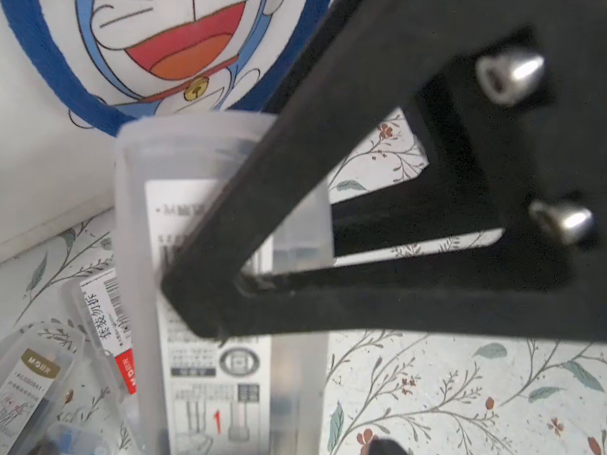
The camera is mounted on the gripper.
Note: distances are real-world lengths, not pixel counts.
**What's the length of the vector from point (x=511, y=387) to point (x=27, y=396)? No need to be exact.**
32 cm

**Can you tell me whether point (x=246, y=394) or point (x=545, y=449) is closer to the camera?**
point (x=246, y=394)

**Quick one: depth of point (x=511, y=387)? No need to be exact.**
32 cm

